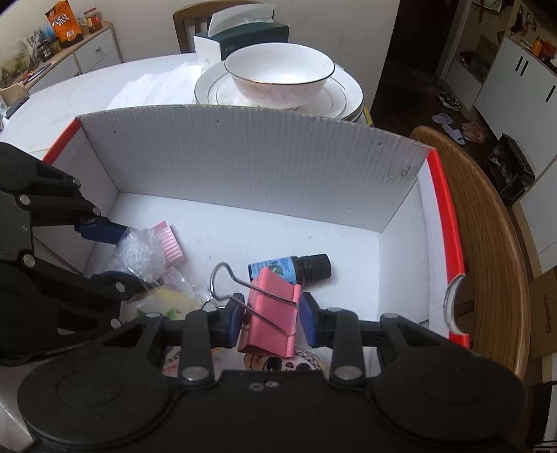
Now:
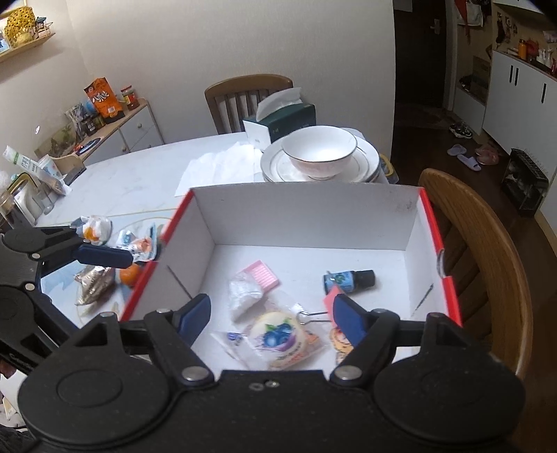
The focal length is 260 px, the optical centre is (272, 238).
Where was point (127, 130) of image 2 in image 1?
[83, 53]
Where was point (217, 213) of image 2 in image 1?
[113, 150]
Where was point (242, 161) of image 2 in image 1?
[183, 84]
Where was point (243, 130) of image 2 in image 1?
hidden
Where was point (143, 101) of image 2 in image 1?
[106, 24]
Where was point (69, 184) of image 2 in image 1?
[9, 116]
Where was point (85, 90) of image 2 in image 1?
[46, 14]
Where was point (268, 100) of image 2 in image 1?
[229, 13]
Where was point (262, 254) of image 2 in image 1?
[175, 211]
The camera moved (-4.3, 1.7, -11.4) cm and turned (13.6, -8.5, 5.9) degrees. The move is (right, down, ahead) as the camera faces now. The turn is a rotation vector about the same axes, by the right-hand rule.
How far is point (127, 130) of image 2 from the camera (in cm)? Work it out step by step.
Same point in image 1: (83, 53)
Lens distortion: too large to triangulate
Estimated depth ≈ 104.3 cm
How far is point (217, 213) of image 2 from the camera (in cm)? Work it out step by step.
Same point in image 1: (113, 150)
Lens distortion: too large to triangulate
Estimated depth ≈ 33.4 cm
